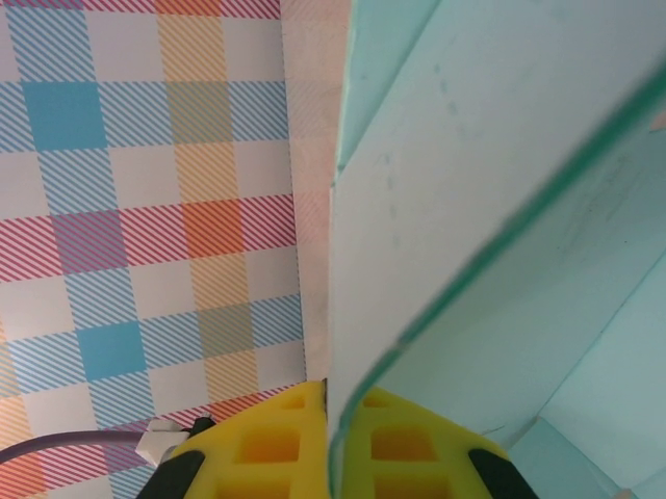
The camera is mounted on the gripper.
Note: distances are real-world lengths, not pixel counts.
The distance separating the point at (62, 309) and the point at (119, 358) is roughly 4 inches.
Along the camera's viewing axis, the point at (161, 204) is 24 inches out.
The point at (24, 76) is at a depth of 21 inches.
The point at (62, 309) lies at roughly 23 inches from the camera.
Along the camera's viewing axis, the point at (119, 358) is 25 inches out.
